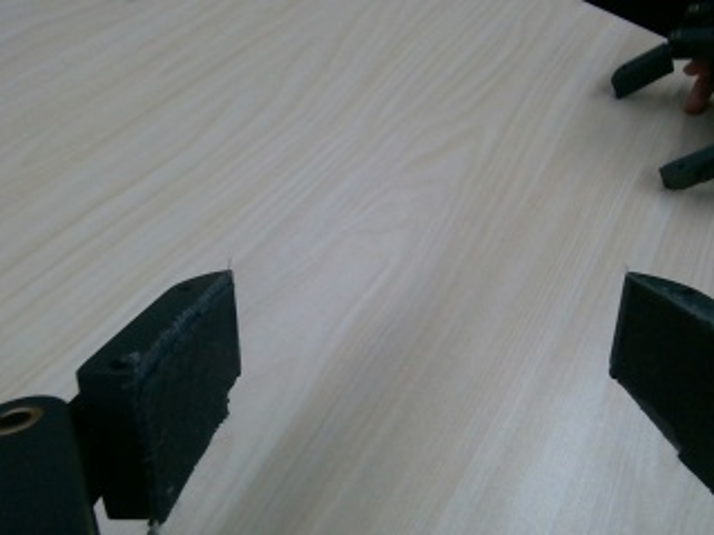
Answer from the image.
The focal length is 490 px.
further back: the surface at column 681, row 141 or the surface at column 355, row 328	surface at column 681, row 141
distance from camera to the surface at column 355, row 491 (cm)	19.7
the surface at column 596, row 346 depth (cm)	24.0
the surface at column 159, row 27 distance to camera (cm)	34.1
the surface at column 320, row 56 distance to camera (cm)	34.1
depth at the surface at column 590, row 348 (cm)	24.0
